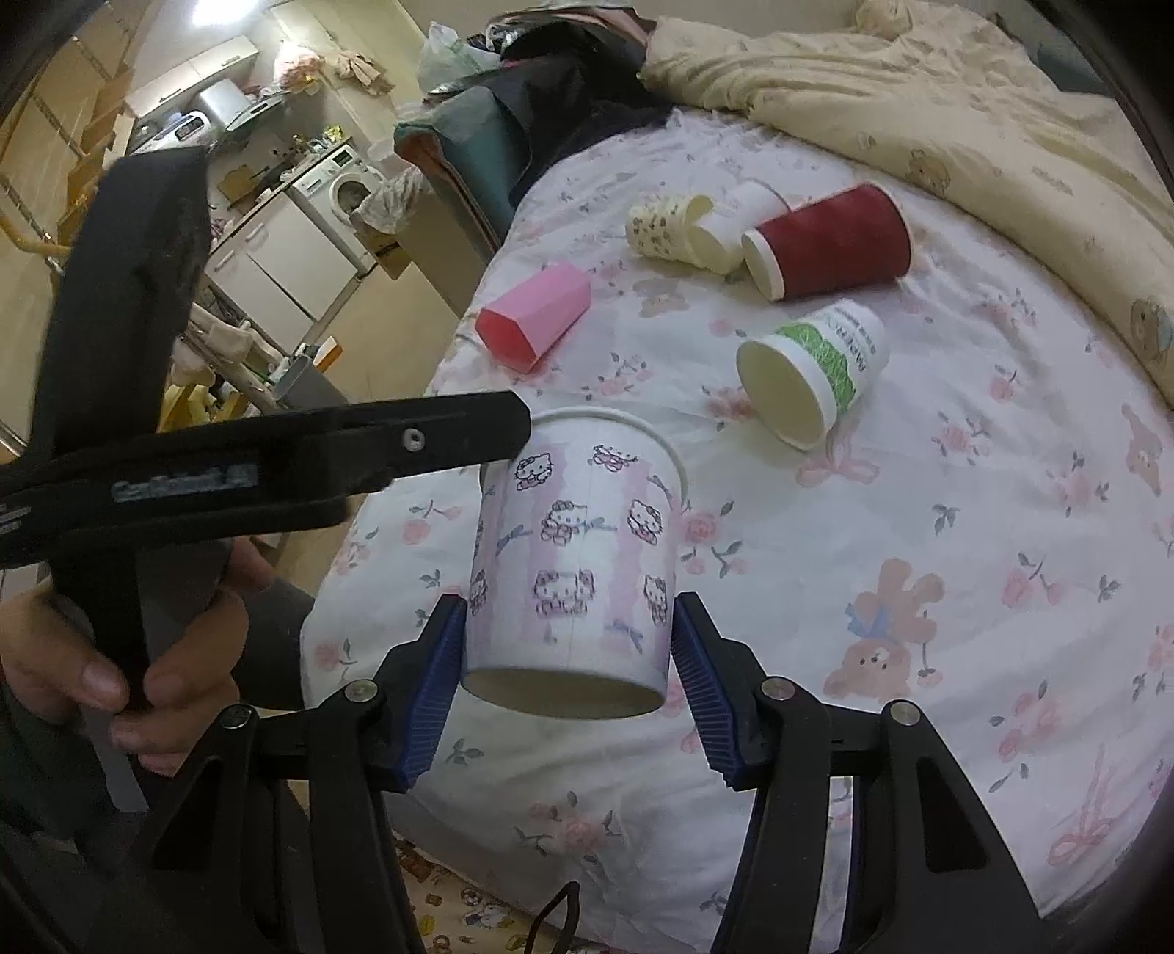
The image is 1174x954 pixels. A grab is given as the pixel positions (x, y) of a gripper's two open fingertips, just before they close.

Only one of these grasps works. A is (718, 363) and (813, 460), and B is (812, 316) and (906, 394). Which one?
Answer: B

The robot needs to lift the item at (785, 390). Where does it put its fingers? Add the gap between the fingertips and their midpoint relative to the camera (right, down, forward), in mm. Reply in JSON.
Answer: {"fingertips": [[727, 355], [861, 408]], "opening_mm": 87, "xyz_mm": [127, -62, 229]}

